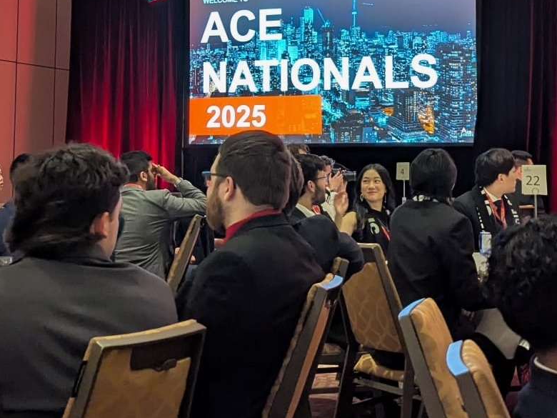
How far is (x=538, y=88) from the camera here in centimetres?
692

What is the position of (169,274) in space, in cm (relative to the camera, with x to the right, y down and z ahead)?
(-52, 31, 342)

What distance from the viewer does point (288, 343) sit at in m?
1.69

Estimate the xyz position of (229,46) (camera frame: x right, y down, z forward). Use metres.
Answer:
(-0.51, -1.69, 7.43)

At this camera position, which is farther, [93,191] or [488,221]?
[488,221]

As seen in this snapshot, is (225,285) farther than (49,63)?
No

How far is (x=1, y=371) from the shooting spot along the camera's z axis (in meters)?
1.23

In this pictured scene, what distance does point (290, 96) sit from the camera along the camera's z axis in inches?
284

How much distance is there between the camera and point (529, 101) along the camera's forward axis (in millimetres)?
6882

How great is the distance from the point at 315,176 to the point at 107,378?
2.38 m

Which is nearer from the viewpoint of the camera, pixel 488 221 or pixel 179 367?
pixel 179 367

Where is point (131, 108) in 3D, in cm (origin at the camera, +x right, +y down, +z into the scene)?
(-170, -117, 829)

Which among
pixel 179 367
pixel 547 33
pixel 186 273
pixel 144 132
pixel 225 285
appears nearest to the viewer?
pixel 179 367

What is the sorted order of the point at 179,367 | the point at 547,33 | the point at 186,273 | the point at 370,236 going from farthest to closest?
the point at 547,33 > the point at 370,236 > the point at 186,273 > the point at 179,367

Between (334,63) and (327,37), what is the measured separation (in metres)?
0.28

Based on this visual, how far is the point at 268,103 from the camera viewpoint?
7265mm

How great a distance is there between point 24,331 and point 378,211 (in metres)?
3.70

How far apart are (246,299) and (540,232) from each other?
69cm

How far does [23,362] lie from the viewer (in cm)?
124

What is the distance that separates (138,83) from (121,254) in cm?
477

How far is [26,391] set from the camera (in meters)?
1.25

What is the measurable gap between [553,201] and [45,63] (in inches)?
234

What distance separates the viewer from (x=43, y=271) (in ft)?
4.29
